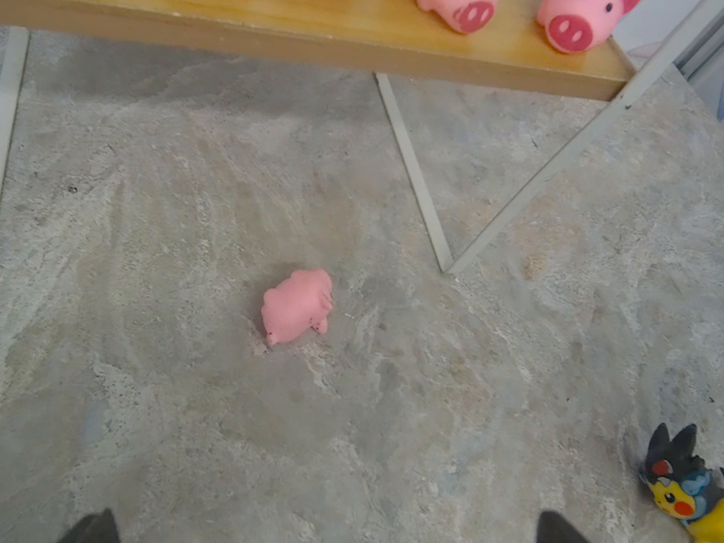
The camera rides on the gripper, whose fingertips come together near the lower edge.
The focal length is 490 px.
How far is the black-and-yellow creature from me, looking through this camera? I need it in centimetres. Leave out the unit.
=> 27
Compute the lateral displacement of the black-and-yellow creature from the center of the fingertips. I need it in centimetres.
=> right by 21
